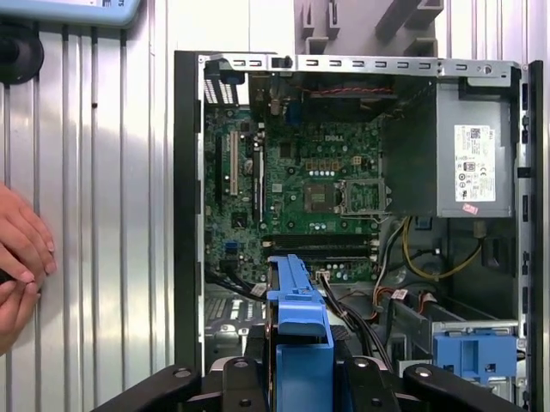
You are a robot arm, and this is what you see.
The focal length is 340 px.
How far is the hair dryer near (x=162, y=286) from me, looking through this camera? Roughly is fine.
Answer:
I don't see the hair dryer anywhere in the frame.
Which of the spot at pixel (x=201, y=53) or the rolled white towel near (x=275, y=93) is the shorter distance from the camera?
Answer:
There isn't a rolled white towel in this view.
i need the depth for the spot at pixel (x=318, y=261)
Roughly is fine.
Answer:
47 cm.
distance from camera to the blue bracket near (x=296, y=318)? Roughly is fine.
Answer:
13 cm.
What is the Euclidean distance between the spot at pixel (x=35, y=175) and the spot at pixel (x=196, y=111)? Roughly is fine.
Answer:
31 cm.
